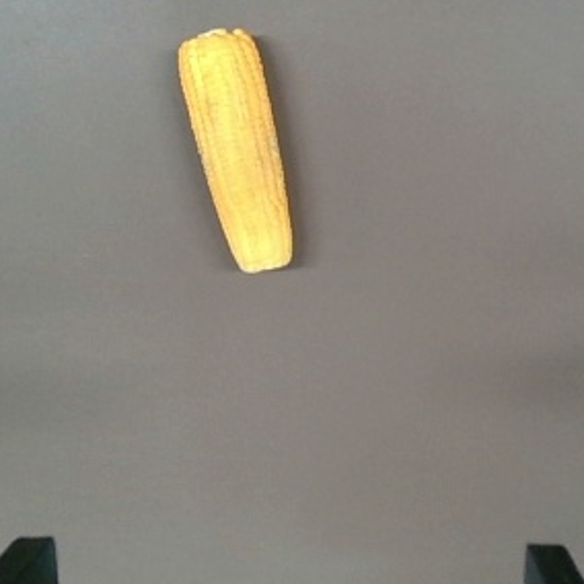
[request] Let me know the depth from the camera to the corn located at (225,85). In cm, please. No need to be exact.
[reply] about 49 cm
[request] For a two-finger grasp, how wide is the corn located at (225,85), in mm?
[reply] about 48 mm
